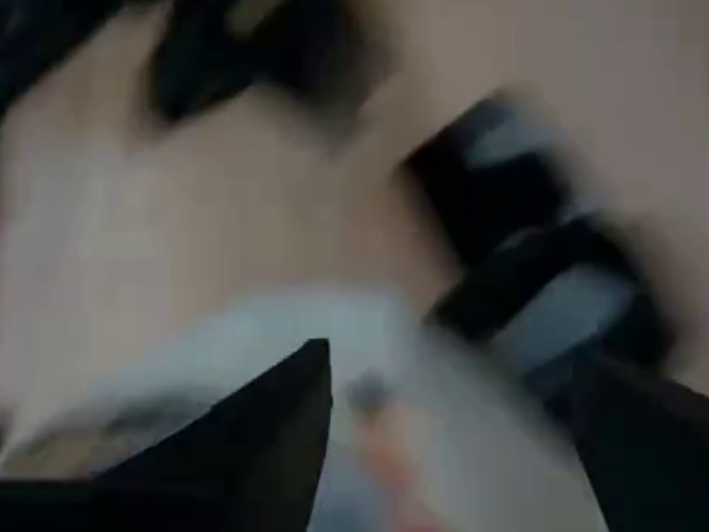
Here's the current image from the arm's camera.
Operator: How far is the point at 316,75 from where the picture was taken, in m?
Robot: 0.232 m
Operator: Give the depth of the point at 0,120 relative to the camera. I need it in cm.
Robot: 63.5 cm
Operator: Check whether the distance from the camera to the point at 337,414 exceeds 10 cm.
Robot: Yes
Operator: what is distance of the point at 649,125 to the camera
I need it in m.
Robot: 0.233 m
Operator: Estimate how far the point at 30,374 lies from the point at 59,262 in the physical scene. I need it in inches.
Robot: 3.7 in
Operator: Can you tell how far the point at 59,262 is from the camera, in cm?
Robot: 47.0 cm
